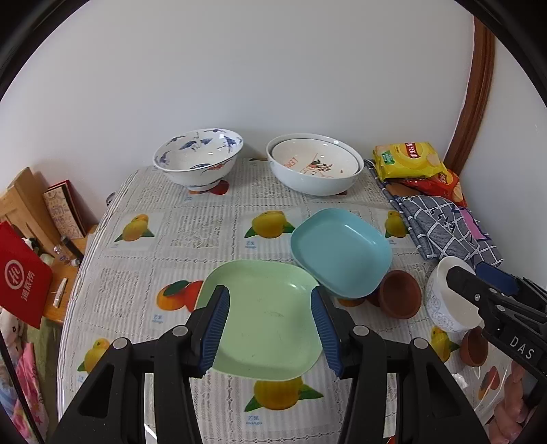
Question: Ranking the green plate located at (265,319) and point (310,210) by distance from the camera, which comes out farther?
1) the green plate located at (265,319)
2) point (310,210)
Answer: 2)

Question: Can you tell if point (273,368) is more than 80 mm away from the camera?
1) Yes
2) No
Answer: 1)

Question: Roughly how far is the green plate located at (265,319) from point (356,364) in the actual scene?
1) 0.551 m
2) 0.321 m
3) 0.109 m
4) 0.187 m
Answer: 4)

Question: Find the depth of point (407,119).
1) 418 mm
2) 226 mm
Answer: 1)

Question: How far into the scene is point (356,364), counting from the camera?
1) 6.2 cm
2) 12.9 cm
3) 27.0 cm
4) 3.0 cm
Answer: 1)

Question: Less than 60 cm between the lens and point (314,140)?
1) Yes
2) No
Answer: 1)

